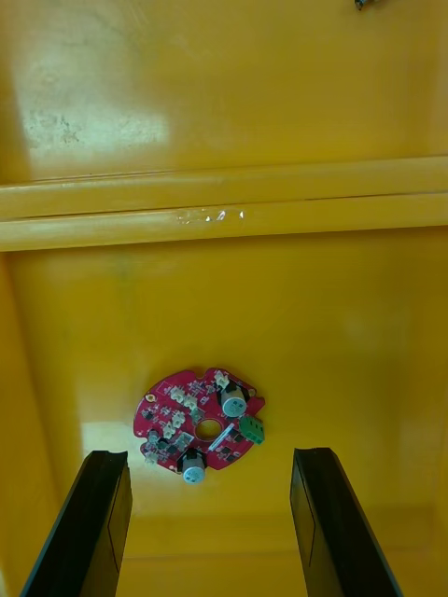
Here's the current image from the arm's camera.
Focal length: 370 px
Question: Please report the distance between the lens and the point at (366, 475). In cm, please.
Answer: 28.0 centimetres

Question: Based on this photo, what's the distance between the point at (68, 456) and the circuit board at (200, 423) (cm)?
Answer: 10.8 centimetres

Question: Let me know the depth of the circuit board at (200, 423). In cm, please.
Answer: 26.3 centimetres

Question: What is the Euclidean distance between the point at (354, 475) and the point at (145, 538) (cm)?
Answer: 17.7 centimetres

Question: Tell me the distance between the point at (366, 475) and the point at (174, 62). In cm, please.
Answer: 31.6 centimetres

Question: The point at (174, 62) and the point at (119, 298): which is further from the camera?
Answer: the point at (119, 298)

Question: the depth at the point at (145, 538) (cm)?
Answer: 29.9 centimetres

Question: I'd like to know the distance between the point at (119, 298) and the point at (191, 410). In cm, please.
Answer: 9.2 centimetres

